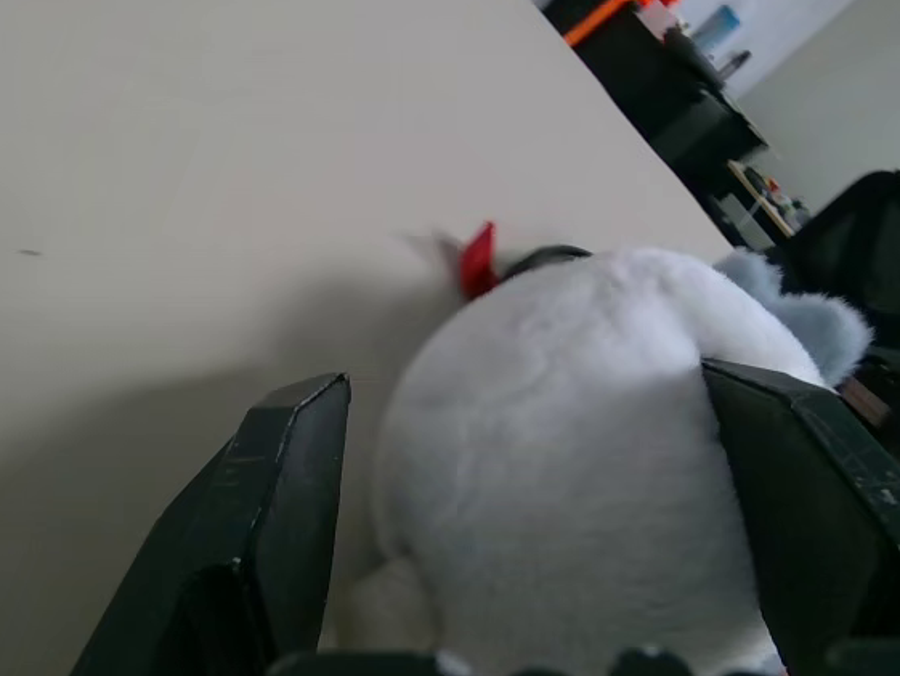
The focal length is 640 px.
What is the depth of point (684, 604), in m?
0.085
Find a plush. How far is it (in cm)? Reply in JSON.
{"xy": [559, 521], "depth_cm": 8.9}
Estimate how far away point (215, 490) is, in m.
0.068
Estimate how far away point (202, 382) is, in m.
0.112
